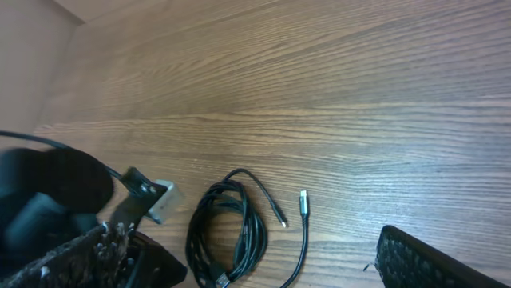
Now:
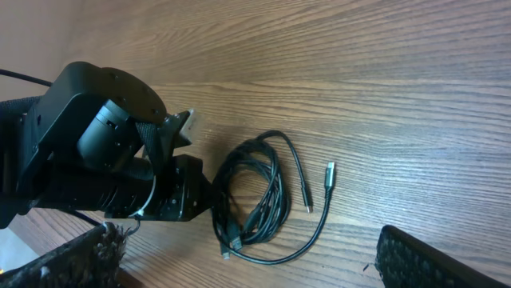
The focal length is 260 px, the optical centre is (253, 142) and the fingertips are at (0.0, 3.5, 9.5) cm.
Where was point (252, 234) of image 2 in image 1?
[235, 269]
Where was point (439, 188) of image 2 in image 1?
[408, 199]
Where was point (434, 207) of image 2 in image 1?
[406, 217]
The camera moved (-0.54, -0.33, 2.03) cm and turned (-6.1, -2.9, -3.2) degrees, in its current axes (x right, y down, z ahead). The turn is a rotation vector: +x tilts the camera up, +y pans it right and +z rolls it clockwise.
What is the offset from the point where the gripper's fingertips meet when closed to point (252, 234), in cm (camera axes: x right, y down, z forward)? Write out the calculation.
In image 1: (235, 269)
Lens distortion: small
Corrected for the turn = (235, 269) rotated by (6.1, 2.9, 3.2) degrees = (243, 235)
Disparity in x = 243 - 252 = -9 px, too small to triangulate
Estimated depth ≈ 32.8 cm
Right of the camera = (x - centre x) × depth / focal length = (252 - 253) × 32.8 / 260 = -0.1 cm
Down from the camera = (y - centre y) × depth / focal length = (234 - 142) × 32.8 / 260 = 11.6 cm
From the fingertips = (right, down, depth) - fingertips = (-0.1, 11.6, 32.8) - (0.0, 3.5, 9.5) = (-0.1, 8.1, 23.3) cm
Is that point where the fingertips would close? no
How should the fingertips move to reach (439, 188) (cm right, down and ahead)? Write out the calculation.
In image 1: (408, 199)
Lens distortion: small
Corrected for the turn = (408, 199) rotated by (6.1, 2.9, 3.2) degrees = (420, 181)
Disparity in x = 420 - 439 = -19 px
Pixels from centre = 420 - 253 = 167 px
Depth = (focal length × move right - pixels from centre × move ahead) / disparity = (260 × (-0.54) - 167 × 2.03) / (-19) = (-140.4 - 339.01) / (-19) = -479.41 / (-19) = 25.2 cm
Right of the camera ≈ 18.3 cm
Down from the camera ≈ 4.5 cm
From the fingertips = (right, down, depth) - fingertips = (18.3, 4.5, 25.2) - (0.0, 3.5, 9.5) = (18.3, 1.0, 15.7) cm
Is that point where the fingertips would close? no
